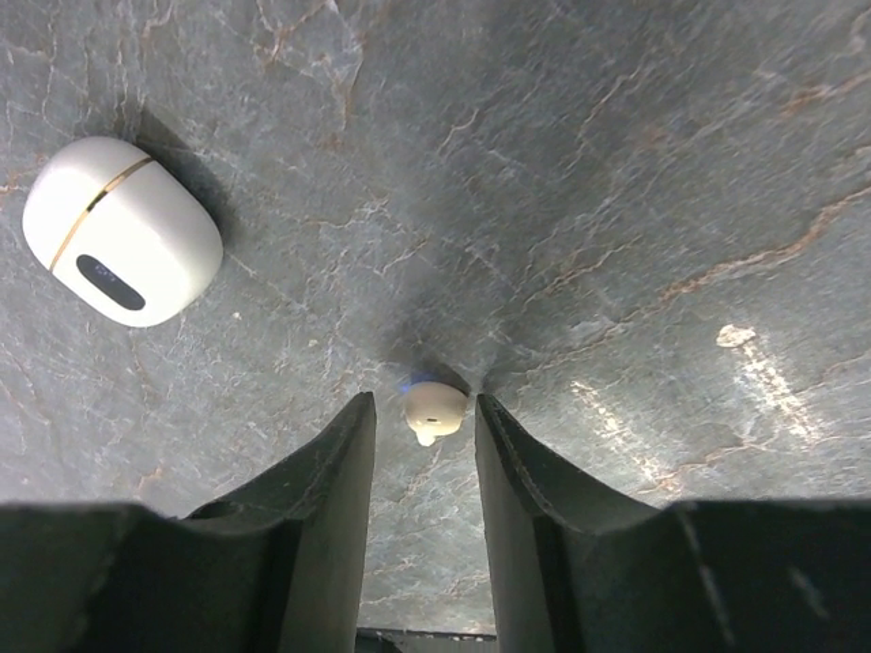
[request] With respect to the gripper, is the cream charging case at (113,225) located on the left or on the right?
[reply] Left.
[request] How far forward, along the gripper's axis, is the cream charging case from the tips of the jaws? (in cm)
[reply] 1.5 centimeters.
